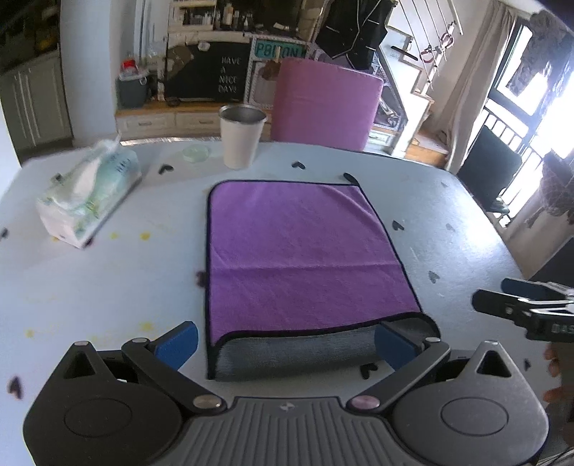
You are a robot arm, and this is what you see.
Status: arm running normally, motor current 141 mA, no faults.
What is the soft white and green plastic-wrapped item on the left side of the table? It looks like a pack of tissues.
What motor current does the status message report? The reported motor current is 141 mA.
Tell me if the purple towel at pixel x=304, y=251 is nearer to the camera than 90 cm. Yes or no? Yes.
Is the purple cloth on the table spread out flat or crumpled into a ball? Spread out flat
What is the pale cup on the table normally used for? Holding drinks
